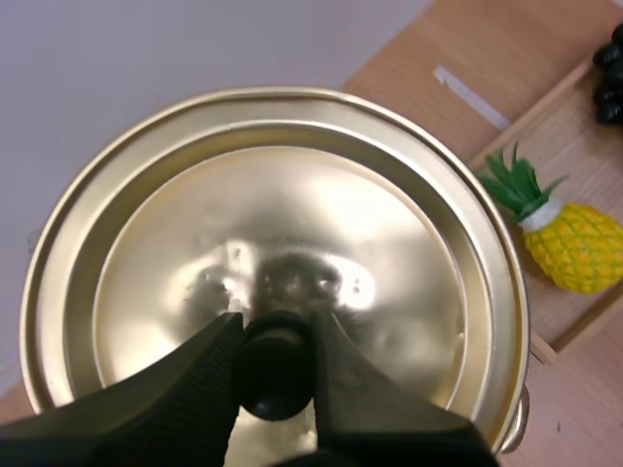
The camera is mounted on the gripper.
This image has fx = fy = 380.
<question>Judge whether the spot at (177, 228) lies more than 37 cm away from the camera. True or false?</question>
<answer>false</answer>
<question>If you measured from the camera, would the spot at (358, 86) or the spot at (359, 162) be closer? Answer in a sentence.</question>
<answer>Of the spot at (358, 86) and the spot at (359, 162), the lower depth value goes to the spot at (359, 162).</answer>
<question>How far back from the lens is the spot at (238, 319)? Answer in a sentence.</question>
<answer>From the viewpoint of this photo, the spot at (238, 319) is 12.0 cm away.</answer>
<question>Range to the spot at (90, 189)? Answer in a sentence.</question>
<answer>Measured from the camera, the spot at (90, 189) is 14.9 cm away.</answer>
